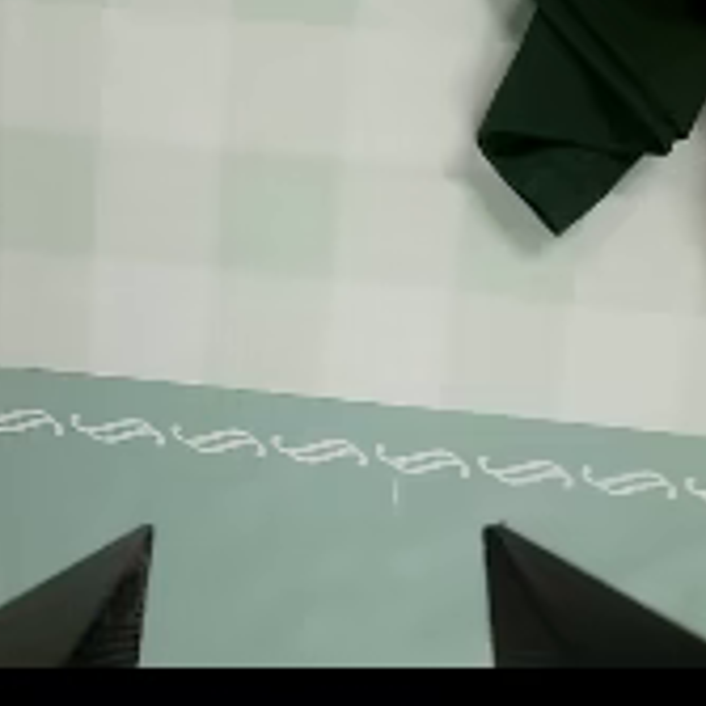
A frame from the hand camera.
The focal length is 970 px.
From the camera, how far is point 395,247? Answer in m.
It's roughly 0.327 m from the lens.

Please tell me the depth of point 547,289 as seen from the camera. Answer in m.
Maybe 0.329 m.

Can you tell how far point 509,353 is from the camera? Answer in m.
Roughly 0.334 m from the viewpoint.

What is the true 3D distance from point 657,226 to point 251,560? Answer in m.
About 0.182 m apart.

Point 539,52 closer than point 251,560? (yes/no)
yes

